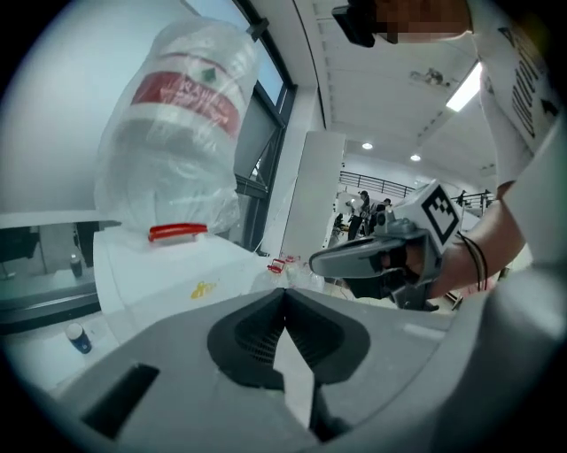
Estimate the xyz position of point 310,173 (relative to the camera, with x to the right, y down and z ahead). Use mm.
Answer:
(291, -531, 1353)

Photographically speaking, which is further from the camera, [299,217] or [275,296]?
[299,217]

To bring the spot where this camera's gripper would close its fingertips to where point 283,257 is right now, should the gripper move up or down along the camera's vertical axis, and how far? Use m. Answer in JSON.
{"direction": "down", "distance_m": 0.323}

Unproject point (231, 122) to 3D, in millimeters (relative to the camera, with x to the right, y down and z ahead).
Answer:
(-96, -189, 205)

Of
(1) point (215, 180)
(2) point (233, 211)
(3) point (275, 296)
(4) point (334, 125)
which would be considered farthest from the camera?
(4) point (334, 125)

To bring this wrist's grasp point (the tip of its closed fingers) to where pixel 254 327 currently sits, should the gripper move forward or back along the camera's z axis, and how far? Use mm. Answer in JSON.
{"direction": "back", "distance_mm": 44}

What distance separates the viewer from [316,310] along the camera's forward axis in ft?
0.217

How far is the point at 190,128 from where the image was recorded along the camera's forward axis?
146mm

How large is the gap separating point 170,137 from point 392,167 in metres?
8.164

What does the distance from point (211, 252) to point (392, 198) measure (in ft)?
26.449

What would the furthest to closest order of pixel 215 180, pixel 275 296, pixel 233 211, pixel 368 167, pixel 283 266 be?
pixel 368 167 > pixel 283 266 > pixel 233 211 > pixel 215 180 > pixel 275 296

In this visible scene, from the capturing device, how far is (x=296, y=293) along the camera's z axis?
97 mm

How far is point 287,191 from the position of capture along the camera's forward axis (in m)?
1.431

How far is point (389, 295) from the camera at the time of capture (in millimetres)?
131

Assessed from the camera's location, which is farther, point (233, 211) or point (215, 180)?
point (233, 211)

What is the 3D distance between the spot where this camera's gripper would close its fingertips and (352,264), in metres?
0.067

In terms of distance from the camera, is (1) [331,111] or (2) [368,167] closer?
(1) [331,111]

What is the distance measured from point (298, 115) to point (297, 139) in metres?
0.353

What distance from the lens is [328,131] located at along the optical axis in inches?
94.96

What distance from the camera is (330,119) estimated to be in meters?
2.183

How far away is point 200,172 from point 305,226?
1.266 m

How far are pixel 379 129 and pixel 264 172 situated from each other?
2.554m

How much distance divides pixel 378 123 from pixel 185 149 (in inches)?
123.38

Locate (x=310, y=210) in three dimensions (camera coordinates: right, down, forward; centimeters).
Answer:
(28.6, -14.4, 137.2)

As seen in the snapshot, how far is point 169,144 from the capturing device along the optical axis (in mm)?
136

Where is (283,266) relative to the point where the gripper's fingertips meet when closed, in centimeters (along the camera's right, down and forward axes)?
(0.0, 31.4, 100.2)

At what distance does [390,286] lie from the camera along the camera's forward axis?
0.132m
